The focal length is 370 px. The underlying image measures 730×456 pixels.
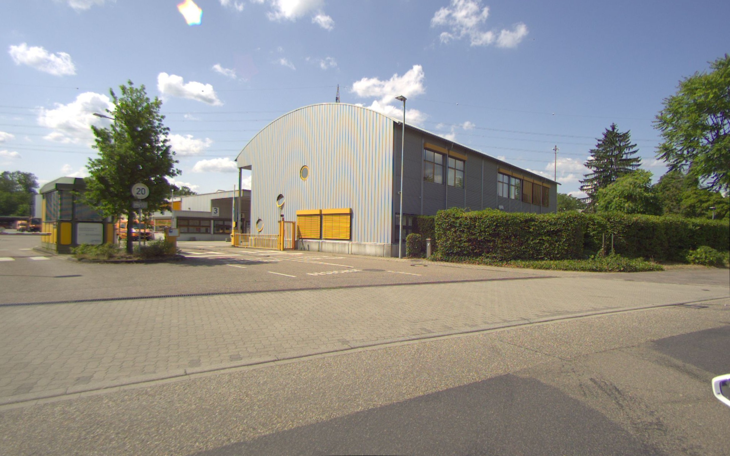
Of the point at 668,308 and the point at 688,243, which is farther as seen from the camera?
the point at 688,243

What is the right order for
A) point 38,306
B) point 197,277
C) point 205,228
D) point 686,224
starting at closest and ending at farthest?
1. point 38,306
2. point 197,277
3. point 686,224
4. point 205,228

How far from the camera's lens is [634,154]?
201 feet

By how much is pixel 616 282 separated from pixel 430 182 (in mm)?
13277

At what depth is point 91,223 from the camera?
17649 millimetres

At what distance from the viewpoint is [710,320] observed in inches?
272

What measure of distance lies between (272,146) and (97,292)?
21.4 m

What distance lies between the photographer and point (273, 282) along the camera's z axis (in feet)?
32.3

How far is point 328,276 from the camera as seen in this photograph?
36.9ft

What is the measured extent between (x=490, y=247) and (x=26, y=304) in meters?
15.8

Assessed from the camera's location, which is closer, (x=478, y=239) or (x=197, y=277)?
(x=197, y=277)

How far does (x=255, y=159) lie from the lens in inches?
1169

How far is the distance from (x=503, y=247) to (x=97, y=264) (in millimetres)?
15903

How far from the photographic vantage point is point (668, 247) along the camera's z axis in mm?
19932

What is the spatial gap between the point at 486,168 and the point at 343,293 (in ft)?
80.0

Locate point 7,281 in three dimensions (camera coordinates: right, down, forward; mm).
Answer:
(-8832, 1189, 9175)

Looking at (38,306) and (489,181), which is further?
(489,181)

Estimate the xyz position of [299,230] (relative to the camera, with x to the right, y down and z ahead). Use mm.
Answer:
(-4726, -11, 25862)

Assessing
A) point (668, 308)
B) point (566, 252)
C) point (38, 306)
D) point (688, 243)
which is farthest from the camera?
point (688, 243)

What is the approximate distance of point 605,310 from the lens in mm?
7885

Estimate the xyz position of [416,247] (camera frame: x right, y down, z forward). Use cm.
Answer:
(259, 86, 2004)

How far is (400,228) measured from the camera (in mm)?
22133

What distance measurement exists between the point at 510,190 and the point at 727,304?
26.8m
